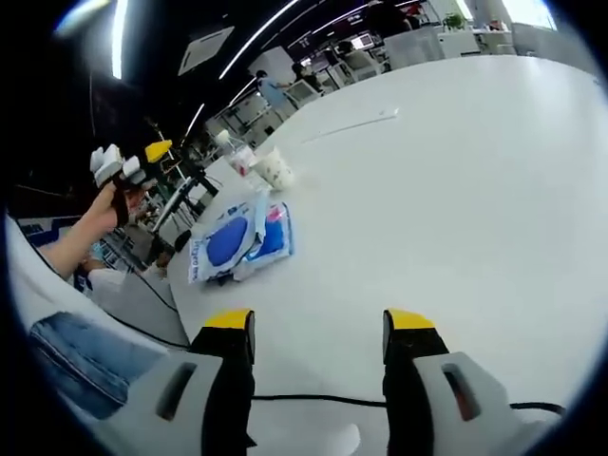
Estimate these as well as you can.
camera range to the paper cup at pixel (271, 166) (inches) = 15
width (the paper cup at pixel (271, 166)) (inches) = 2
